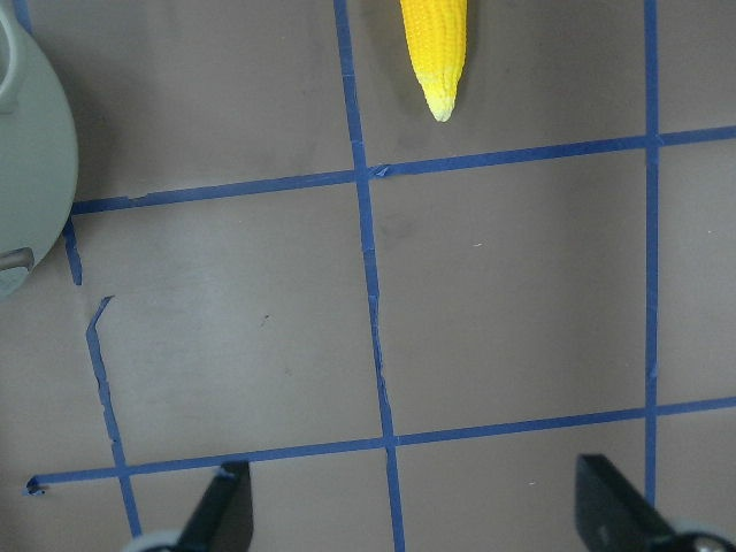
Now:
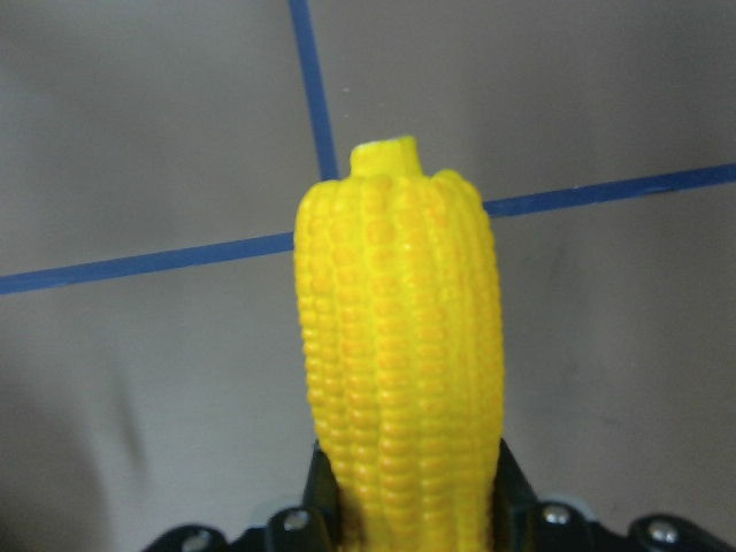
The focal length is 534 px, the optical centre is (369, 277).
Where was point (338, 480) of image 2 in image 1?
moved
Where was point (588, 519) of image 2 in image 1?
on the gripper
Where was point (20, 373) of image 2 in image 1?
out of view
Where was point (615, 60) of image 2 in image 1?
out of view
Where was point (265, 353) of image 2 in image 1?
out of view
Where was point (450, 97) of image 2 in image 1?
out of view
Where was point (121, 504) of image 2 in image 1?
[170, 51]
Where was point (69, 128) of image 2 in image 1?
out of view
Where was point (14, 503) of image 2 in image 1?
[93, 49]
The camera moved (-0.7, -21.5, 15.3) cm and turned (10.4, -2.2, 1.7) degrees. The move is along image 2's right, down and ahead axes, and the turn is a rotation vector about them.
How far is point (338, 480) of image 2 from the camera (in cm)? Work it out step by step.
In image 1: it moved, so can't triangulate
Estimated depth ≈ 13.6 cm
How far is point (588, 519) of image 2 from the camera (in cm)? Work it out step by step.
In image 1: it moves with the camera, so can't triangulate
Estimated depth ≈ 11.3 cm
